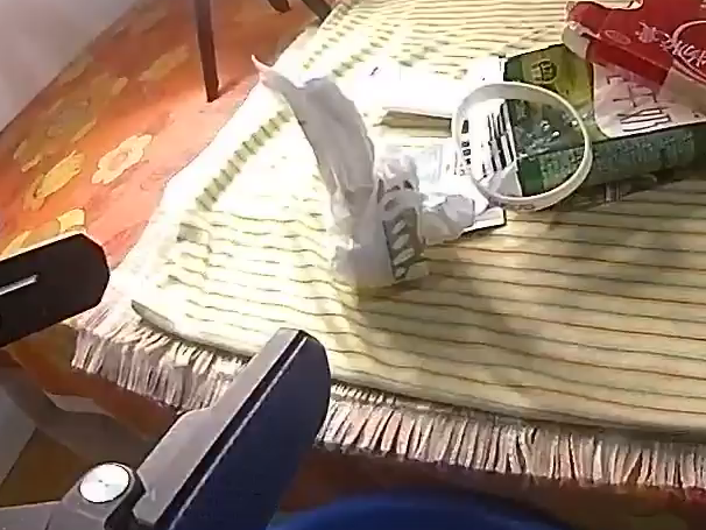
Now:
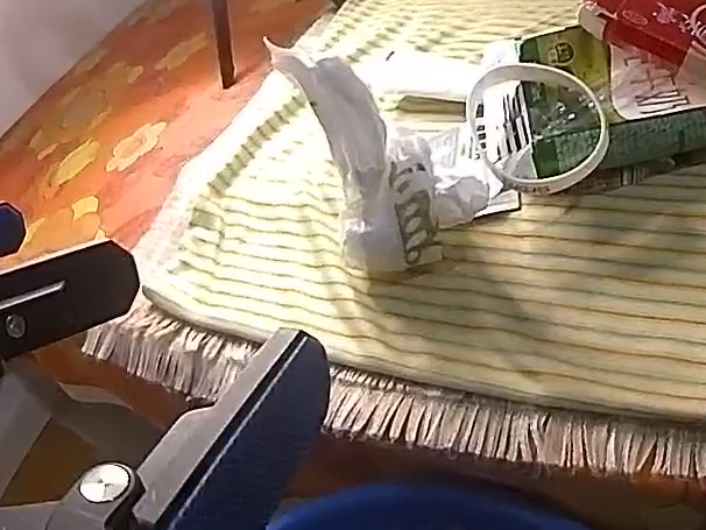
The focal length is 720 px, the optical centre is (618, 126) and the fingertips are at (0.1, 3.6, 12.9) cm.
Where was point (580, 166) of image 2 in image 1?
[564, 184]
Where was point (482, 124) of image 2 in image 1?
[467, 140]
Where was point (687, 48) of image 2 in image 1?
[669, 67]
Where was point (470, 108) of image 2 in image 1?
[455, 125]
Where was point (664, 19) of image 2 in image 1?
[646, 38]
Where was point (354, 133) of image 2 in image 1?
[342, 152]
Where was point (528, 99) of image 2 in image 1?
[512, 117]
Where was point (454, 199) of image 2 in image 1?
[441, 217]
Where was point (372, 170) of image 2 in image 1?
[360, 189]
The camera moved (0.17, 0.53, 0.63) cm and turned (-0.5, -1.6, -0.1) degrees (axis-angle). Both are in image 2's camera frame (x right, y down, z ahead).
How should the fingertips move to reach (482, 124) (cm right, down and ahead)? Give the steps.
Same point in image 1: (467, 140)
Lens distortion: small
With the camera's turn undone = (467, 140) rotated by (0.5, 1.6, 0.1) degrees = (488, 133)
Shift in y = 133 - 124 = 9 px, too small to triangulate
Depth: about 35.6 cm
Right of the camera = (x - centre x) * depth / focal length = (482 - 618) * 35.6 / 720 = -6.7 cm
Down from the camera = (y - centre y) * depth / focal length = (124 - 126) * 35.6 / 720 = -0.1 cm
From the fingertips = (right, down, depth) - fingertips = (-6.7, -0.1, 35.6) - (0.1, 3.6, 12.9) = (-6.8, -3.7, 22.7) cm
Is that point where the fingertips would close? no
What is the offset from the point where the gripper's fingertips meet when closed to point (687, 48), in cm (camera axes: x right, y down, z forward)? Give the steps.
Same point in image 1: (669, 67)
Lens distortion: small
With the camera's turn undone = (669, 67) rotated by (0.5, 1.6, 0.1) degrees = (689, 61)
Shift in y = 61 - 48 = 13 px
Pixels from centre = 61 - 126 = -65 px
Depth = (focal length * move down - pixels from centre * move ahead) / shift = (720 * 0.53 - (-65) * 0.63) / 13 = (381.6 - (-40.95)) / 13 = 422.55 / 13 = 32.5 cm
Right of the camera = (x - centre x) * depth / focal length = (687 - 618) * 32.5 / 720 = 3.1 cm
Down from the camera = (y - centre y) * depth / focal length = (48 - 126) * 32.5 / 720 = -3.5 cm
From the fingertips = (right, down, depth) - fingertips = (3.1, -3.5, 32.5) - (0.1, 3.6, 12.9) = (3.0, -7.1, 19.6) cm
Is that point where the fingertips would close? no
